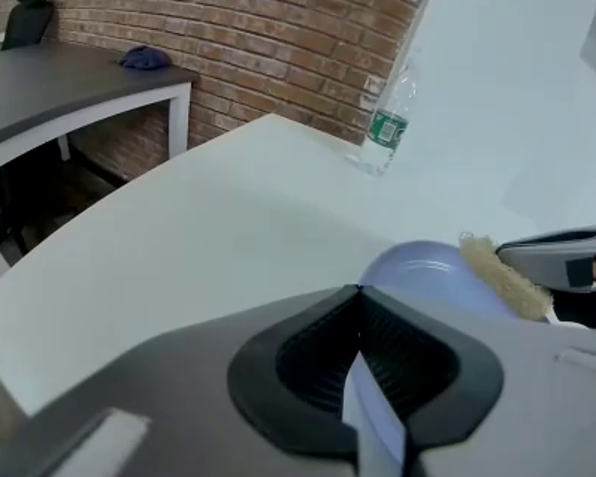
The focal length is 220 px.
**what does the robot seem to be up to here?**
probably scrubbing a dish

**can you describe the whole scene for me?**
a black gripper reaches over a white table, with a pale blue dish and a tan, rough-looking scrubber held by another gripper on the right. a clear plastic bottle with a green label stands near the far edge of the table. behind it there's a brick wall and a dark-topped table with a dark blue bundle on it.

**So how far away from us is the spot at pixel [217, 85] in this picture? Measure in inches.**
Estimated at 26.4 inches.

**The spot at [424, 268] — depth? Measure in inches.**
Approximately 9.2 inches.

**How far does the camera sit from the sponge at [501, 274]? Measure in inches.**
Close to 5.1 inches.

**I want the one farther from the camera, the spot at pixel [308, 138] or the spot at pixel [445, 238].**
the spot at pixel [308, 138]

